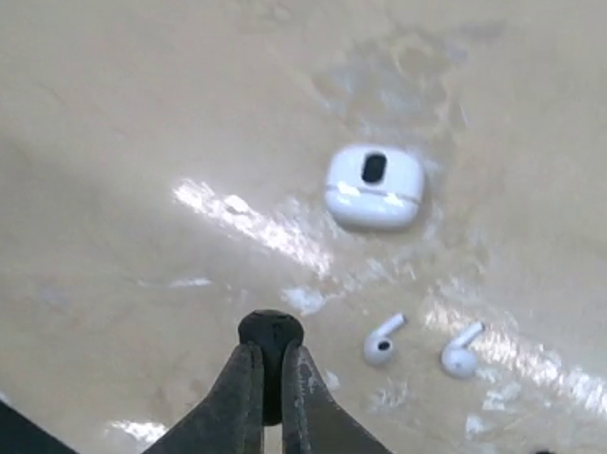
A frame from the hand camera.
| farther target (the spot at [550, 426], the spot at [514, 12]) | spot at [514, 12] |
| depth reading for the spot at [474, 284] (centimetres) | 34.7 |
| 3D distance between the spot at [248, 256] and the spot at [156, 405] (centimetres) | 10.0 |
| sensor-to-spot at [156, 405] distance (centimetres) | 35.8 |
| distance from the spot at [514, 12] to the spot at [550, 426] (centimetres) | 23.6 |
